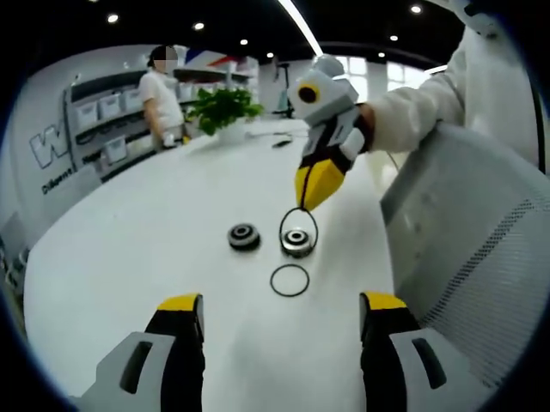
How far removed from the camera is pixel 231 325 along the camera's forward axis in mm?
147

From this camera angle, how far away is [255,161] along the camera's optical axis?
1.796 ft

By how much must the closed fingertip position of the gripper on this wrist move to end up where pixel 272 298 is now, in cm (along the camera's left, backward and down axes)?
(1.0, -5.8, 3.2)

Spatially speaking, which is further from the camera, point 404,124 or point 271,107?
point 271,107

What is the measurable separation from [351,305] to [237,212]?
235mm

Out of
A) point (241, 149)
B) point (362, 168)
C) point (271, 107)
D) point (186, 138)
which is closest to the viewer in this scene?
point (362, 168)

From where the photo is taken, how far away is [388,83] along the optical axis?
321.2 centimetres

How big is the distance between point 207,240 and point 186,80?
3.392 m

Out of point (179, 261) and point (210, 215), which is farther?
point (210, 215)

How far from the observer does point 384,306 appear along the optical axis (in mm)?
78

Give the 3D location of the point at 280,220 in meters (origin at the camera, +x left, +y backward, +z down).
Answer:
(-0.003, -0.287, 0.015)

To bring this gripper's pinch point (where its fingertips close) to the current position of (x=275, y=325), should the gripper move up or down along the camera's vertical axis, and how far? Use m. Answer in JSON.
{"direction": "down", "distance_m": 0.050}

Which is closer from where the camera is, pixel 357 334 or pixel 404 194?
pixel 357 334

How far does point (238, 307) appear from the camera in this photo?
165mm

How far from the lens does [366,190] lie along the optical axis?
13.89 inches

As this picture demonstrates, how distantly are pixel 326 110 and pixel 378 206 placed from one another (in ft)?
0.669

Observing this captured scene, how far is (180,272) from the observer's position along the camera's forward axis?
0.665 ft

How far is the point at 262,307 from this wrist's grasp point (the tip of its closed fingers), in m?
0.066

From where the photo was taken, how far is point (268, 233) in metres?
0.261

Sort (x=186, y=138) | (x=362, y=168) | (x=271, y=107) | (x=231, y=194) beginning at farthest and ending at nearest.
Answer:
(x=271, y=107) → (x=186, y=138) → (x=362, y=168) → (x=231, y=194)

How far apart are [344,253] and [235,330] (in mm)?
157

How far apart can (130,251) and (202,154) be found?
0.585 metres

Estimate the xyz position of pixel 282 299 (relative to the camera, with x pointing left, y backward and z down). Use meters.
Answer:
(-0.004, -0.172, 0.091)

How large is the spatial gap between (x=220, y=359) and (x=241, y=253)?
0.138m

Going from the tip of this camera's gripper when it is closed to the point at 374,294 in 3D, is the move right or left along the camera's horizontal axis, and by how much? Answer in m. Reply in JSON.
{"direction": "right", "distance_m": 0.055}

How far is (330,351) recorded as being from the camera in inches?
4.70

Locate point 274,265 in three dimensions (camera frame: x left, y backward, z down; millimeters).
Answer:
(5, -211, 66)
